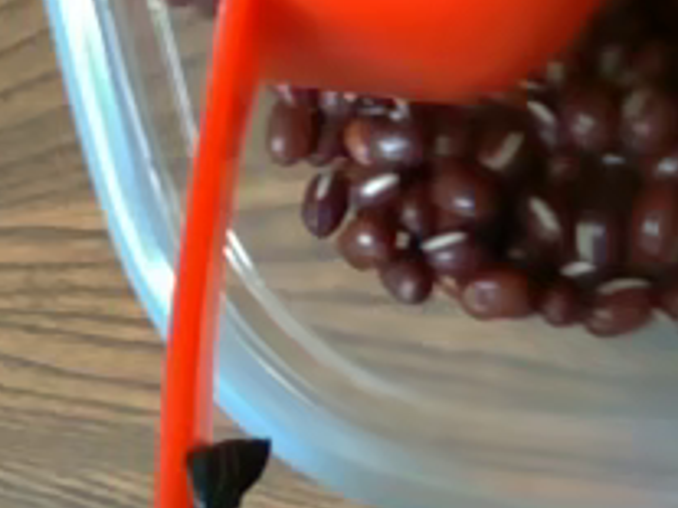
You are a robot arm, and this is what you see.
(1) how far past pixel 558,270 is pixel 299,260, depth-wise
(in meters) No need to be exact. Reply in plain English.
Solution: Just about 0.08 meters.
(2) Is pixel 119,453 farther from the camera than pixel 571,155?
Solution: Yes
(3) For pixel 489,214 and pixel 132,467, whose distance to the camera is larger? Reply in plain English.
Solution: My answer is pixel 132,467.
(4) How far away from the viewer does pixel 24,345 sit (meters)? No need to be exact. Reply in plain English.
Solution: Roughly 0.27 meters.
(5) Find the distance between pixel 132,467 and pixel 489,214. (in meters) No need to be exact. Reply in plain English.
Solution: Approximately 0.16 meters.
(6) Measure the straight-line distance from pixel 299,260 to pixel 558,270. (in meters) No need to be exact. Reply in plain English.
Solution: Roughly 0.09 meters in a straight line.
